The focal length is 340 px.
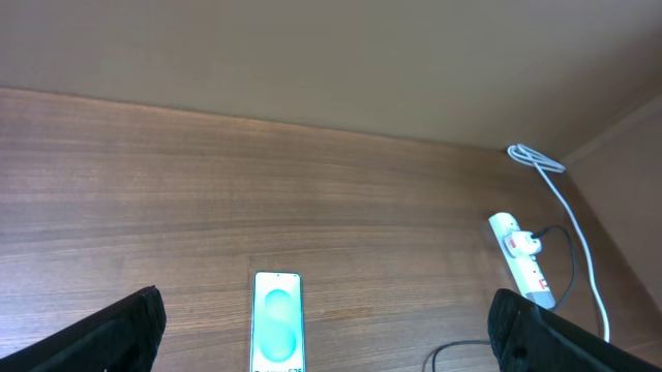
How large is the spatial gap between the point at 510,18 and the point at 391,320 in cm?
54.0

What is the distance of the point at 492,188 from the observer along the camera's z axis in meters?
0.81

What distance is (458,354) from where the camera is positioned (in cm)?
53.3

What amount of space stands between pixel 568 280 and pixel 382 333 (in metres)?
0.49

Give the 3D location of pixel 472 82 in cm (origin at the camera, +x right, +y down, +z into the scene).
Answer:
(28.5, -21.2, 67.7)

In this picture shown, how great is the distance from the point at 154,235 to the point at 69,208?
0.11 metres

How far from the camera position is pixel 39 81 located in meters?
0.51

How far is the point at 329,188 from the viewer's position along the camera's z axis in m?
0.62

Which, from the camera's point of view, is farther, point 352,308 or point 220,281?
point 352,308

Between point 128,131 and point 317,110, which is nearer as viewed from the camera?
point 128,131

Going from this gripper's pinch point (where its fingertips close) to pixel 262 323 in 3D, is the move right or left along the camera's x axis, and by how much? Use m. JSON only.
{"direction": "left", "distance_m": 0.092}

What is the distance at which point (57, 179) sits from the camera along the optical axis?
1.512ft

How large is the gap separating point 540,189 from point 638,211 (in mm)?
229

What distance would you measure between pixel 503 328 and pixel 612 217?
1055 mm

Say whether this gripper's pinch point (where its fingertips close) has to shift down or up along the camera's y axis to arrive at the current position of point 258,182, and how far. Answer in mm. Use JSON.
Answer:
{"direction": "up", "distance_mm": 41}

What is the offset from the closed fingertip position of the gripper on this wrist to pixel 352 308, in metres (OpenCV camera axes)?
(0.032, 0.153, 0.417)

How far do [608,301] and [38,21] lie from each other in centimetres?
114.2

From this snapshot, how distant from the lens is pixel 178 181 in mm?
524

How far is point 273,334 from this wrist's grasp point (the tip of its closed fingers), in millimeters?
393

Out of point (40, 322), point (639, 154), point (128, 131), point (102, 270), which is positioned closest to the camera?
point (40, 322)

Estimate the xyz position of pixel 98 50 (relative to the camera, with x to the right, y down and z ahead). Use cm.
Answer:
(-33.9, -19.9, 48.2)

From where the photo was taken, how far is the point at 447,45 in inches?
23.12

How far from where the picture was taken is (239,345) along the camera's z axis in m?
0.43

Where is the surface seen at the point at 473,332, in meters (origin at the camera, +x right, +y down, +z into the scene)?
(0.241, 0.248, 0.567)

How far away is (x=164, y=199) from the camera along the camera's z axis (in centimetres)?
50.0

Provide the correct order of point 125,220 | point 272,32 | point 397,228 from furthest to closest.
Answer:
point 397,228 → point 272,32 → point 125,220

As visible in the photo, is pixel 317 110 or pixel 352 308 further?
pixel 317 110
